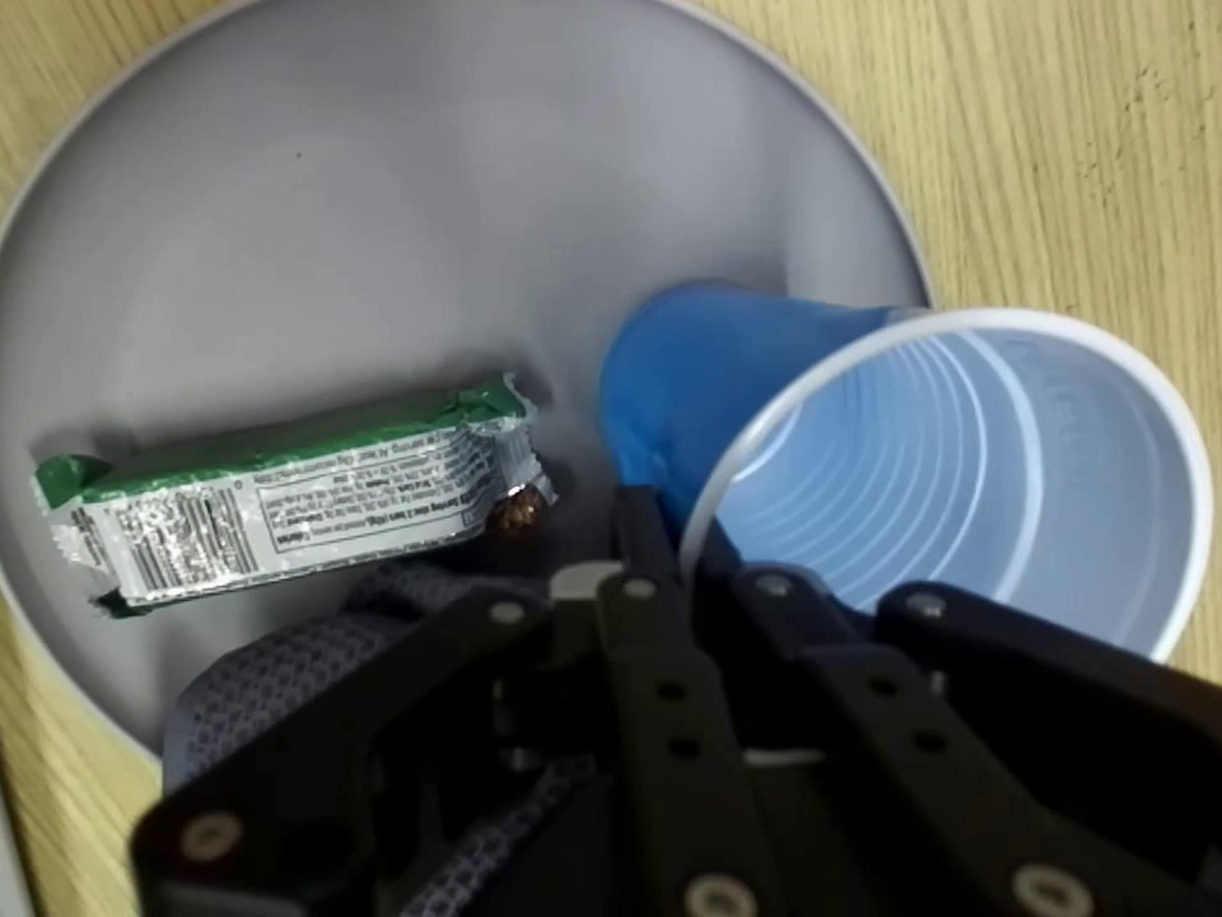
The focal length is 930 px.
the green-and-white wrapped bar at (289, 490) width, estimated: 4.1 cm
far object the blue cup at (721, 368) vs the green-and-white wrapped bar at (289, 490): the green-and-white wrapped bar
